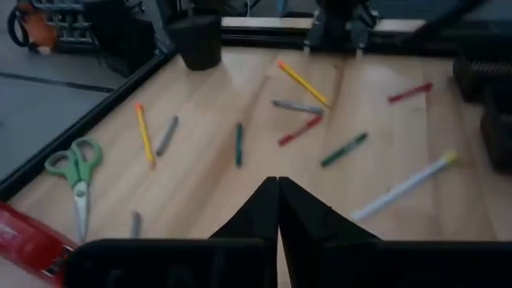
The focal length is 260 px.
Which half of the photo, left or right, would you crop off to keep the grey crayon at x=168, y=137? right
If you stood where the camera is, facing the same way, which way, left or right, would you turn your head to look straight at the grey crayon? left
